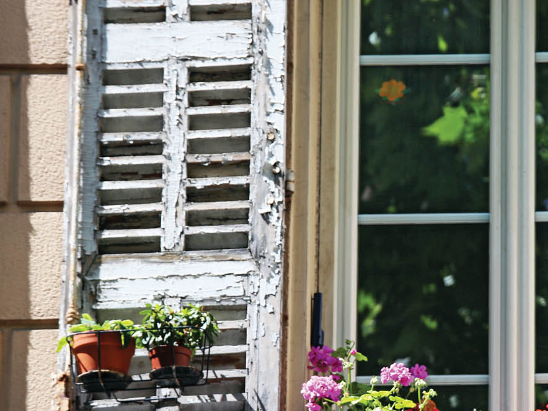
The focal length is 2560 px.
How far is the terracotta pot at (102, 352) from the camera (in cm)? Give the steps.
Edge pixels: (70, 348), (135, 348)
Real span ≈ 19.0 cm
Span in the image = 135 − 70 = 65 px
Depth = focal length × real span / span in the image = 2560 × 19.0 / 65 = 748.3 cm
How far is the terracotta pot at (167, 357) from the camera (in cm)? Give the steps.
Edge pixels: (148, 357), (193, 352)
Real span ≈ 13.2 cm
Span in the image = √((193 − 148)² + (357 − 352)²) = 45 px
Depth = focal length × real span / span in the image = 2560 × 13.2 / 45 = 750.9 cm
